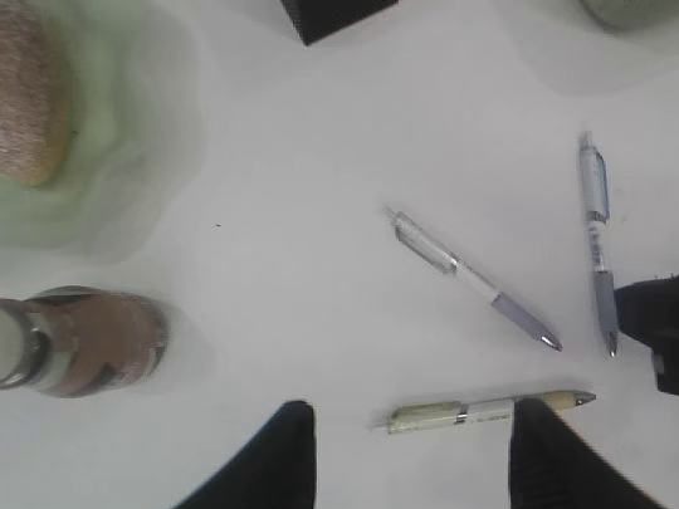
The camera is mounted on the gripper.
Q: For alignment with the bread located at (34, 103), is a rightward move of the end effector required? (Y/N)
A: N
Q: As viewed from the wrist camera, by how much is the bread located at (34, 103) above or below the gripper's line?
A: up by 1.6 inches
Q: Give the along-axis distance from the fingertip plane to the bread located at (34, 103).
A: about 10.1 inches
